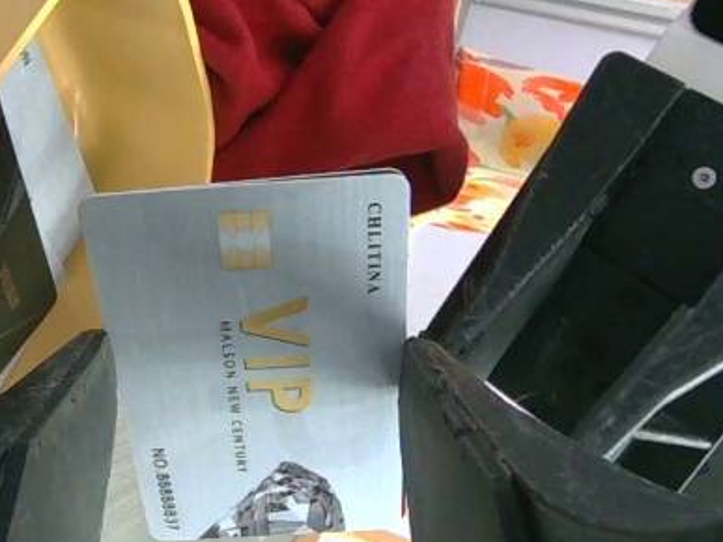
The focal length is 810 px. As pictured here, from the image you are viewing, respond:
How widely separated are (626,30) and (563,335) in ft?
2.43

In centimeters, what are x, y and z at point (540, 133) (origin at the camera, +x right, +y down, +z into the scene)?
(8.0, -6.2, 37.5)

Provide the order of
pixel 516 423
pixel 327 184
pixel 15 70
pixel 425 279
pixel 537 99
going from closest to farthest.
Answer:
1. pixel 516 423
2. pixel 327 184
3. pixel 15 70
4. pixel 537 99
5. pixel 425 279

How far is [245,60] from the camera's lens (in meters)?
0.19

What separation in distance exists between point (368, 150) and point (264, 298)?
7.7 centimetres

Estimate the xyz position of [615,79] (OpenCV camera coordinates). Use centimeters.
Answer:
(6.6, -5.1, 22.0)

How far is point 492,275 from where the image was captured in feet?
0.64

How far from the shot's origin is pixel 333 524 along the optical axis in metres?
0.17

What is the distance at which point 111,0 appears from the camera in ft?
0.56

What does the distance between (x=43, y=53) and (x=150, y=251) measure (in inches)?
3.05

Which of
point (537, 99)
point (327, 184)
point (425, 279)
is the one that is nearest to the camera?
point (327, 184)

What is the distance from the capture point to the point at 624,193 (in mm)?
213

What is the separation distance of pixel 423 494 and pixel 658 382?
8.4 centimetres

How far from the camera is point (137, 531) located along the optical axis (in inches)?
14.53

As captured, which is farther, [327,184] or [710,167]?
[710,167]

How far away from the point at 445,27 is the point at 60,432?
0.564 feet

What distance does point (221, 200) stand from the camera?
127 mm

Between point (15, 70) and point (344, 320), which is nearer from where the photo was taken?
point (344, 320)

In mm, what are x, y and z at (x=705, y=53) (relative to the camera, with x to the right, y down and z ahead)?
(94, -61, 234)

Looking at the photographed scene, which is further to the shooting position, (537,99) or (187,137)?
(537,99)

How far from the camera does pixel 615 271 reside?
0.690ft

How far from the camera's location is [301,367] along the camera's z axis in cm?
14.6

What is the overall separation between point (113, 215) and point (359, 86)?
0.303ft
